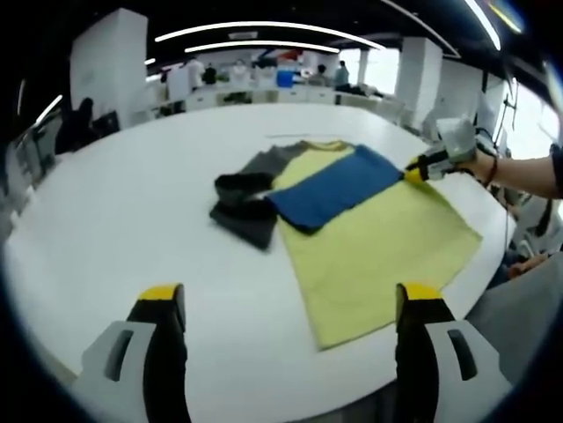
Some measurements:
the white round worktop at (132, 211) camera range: 24.5 cm.
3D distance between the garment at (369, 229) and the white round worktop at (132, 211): 39.1 cm.
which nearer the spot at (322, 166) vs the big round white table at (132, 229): The big round white table at (132, 229).
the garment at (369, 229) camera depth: 24.5 cm.
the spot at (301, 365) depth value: 11.7 cm.
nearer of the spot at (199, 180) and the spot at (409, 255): The spot at (409, 255).
